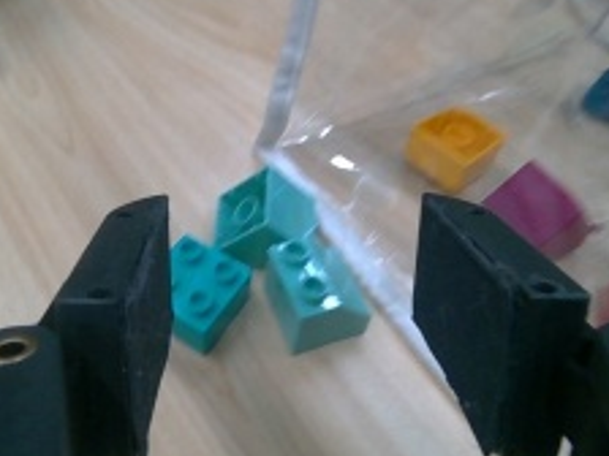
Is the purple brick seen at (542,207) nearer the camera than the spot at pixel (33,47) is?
yes
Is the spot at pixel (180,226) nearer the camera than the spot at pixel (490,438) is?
no
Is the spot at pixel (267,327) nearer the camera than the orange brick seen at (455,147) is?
yes
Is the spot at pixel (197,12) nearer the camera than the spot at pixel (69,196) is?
no
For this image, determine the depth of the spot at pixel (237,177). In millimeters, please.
around 277 millimeters
